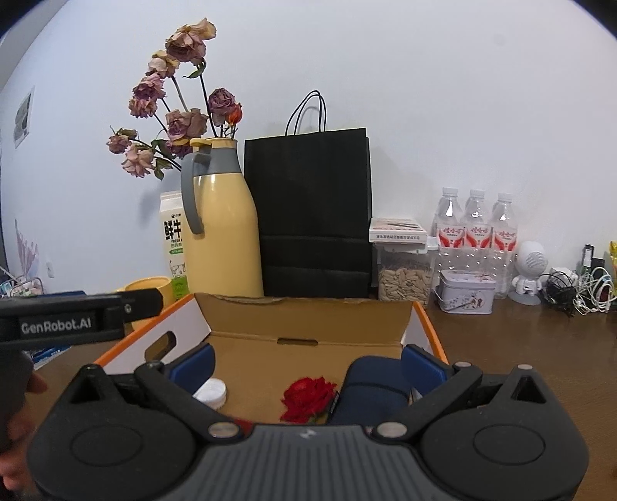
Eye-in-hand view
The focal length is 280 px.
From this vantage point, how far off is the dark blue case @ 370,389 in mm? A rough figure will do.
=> The depth at the dark blue case @ 370,389 is 252 millimetres.
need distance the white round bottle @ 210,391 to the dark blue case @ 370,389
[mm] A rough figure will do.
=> Taking depth into account, the white round bottle @ 210,391 and the dark blue case @ 370,389 are 164 millimetres apart.
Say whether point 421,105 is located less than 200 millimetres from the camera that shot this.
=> nope
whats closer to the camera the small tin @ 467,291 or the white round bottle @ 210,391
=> Between the small tin @ 467,291 and the white round bottle @ 210,391, the one more in the foreground is the white round bottle.
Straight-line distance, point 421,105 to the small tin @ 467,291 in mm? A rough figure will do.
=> The direct distance between point 421,105 and the small tin @ 467,291 works out to 394 millimetres.
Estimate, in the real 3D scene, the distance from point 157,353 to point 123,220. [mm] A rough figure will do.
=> The direct distance between point 157,353 and point 123,220 works out to 724 millimetres.
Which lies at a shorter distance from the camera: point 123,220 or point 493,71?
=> Out of point 123,220 and point 493,71, closest to the camera is point 493,71.
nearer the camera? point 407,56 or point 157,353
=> Point 407,56 and point 157,353 differ in depth, and the closer of them is point 157,353.
